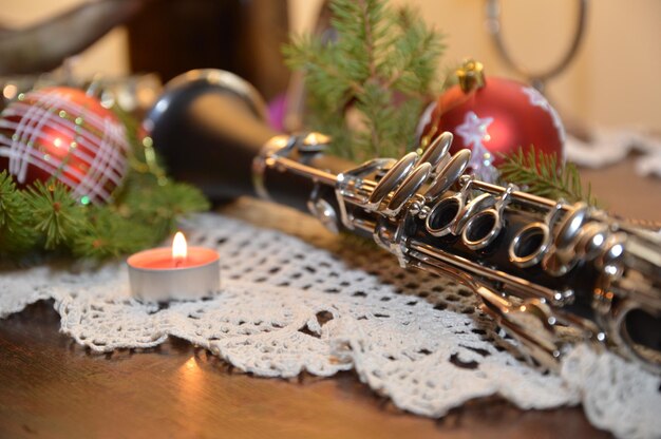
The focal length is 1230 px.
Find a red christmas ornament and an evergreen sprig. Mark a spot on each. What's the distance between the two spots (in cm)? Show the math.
Red christmas ornament: at (492, 119), depth ≈ 56.6 cm
Evergreen sprig: at (545, 175), depth ≈ 54.0 cm
Difference in the image plane ≈ 3.3 cm
Depth difference = 56.6 - 54.0 = 2.6 cm
Straight-line distance = √(difference in the image plane² + depth difference²) = √(3.3² + 2.6²) = 4.2 cm
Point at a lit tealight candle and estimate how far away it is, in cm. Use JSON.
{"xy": [174, 272], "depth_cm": 55.7}
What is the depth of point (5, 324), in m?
0.546
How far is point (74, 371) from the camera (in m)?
0.495
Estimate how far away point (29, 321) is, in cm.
55.0
